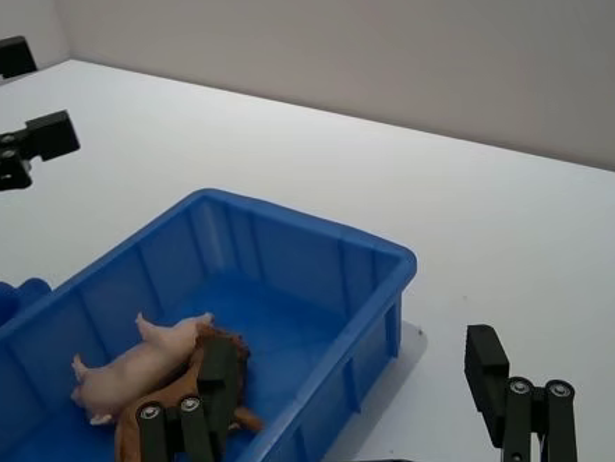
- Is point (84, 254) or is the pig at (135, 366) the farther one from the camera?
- Point (84, 254).
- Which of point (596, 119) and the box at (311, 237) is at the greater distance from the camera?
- Point (596, 119).
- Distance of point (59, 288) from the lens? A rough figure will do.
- 13 in.
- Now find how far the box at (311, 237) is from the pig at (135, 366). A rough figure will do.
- 5 in.
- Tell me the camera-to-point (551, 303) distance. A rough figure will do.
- 15 in.
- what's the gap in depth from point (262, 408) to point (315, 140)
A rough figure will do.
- 10 in.
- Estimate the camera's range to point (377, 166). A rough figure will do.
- 21 in.
